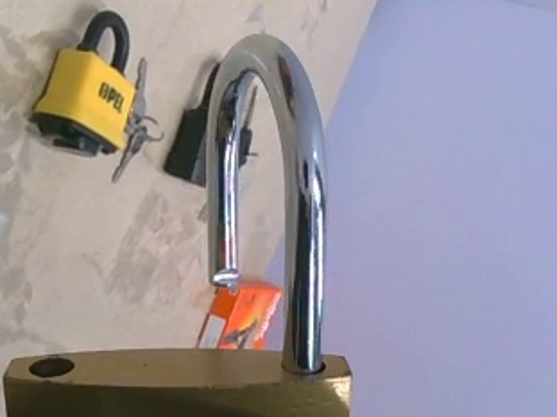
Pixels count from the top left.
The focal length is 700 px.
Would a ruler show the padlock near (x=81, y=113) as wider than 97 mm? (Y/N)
N

